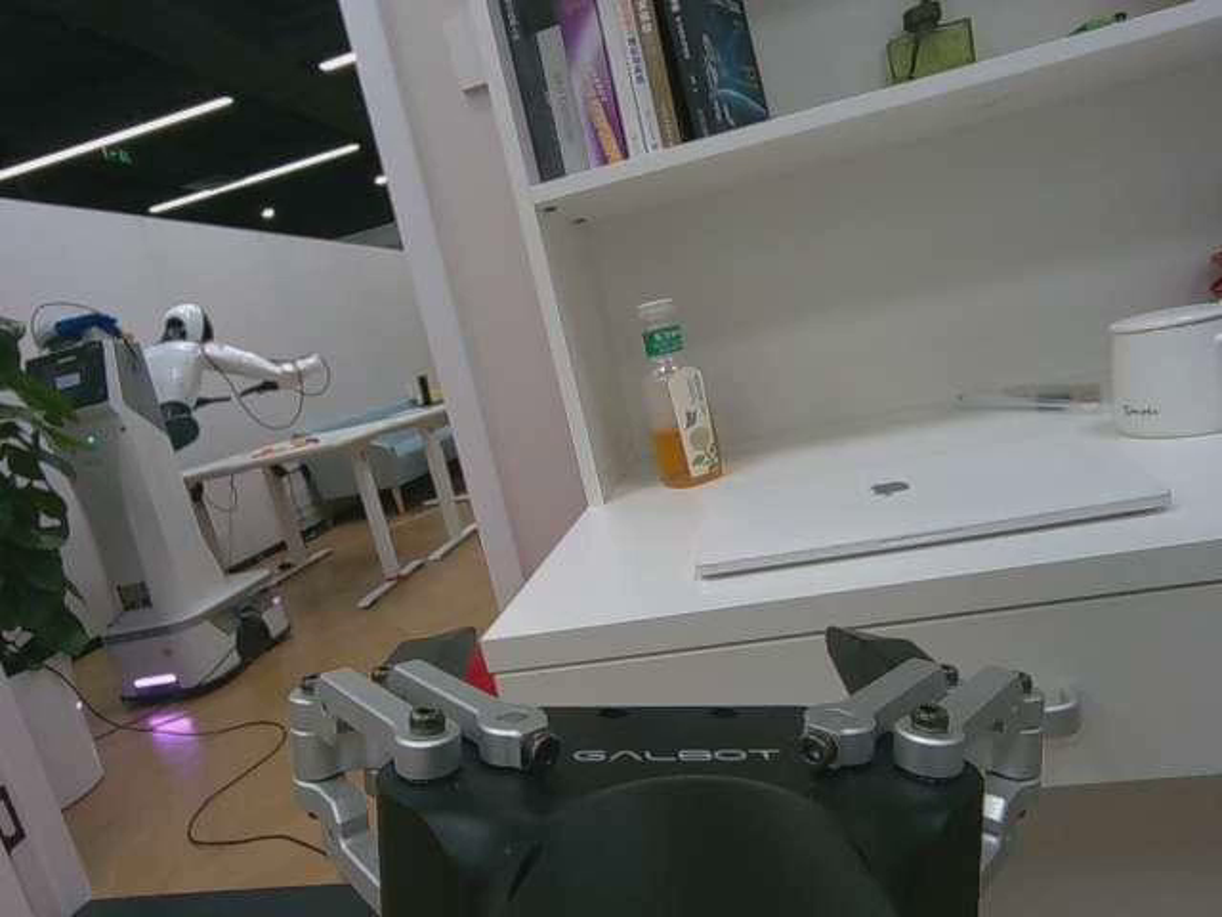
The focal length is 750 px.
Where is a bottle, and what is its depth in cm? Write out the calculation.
Position in the image: (684, 453)
Opposite edges: (656, 300), (693, 484)
Span in the image = sqrt((693 - 656)^2 + (484 - 300)^2) = 188 px
Actual span ≈ 19.6 cm
Depth = focal length * actual span / span in the image = 750 * 19.6 / 188 = 78.2 cm
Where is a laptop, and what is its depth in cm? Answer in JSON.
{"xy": [795, 516], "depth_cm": 57.5}
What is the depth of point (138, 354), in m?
2.622
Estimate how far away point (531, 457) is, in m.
1.072
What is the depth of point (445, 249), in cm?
102.9
